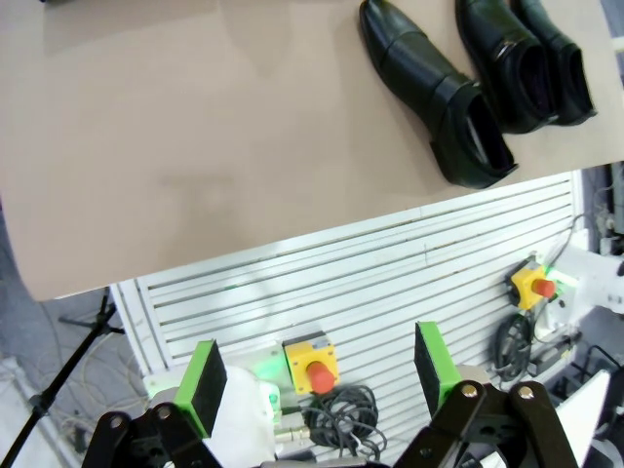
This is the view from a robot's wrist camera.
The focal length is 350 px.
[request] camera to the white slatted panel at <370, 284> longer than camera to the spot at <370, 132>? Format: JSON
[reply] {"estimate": true}
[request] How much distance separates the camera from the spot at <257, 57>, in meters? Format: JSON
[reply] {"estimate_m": 0.362}
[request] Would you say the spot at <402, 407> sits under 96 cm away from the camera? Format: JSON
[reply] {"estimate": true}
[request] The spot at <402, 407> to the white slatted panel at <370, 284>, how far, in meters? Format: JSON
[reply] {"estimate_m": 0.295}
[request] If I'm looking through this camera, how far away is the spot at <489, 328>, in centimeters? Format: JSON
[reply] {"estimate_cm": 70.4}
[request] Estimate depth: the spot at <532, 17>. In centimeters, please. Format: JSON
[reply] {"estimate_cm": 41.6}
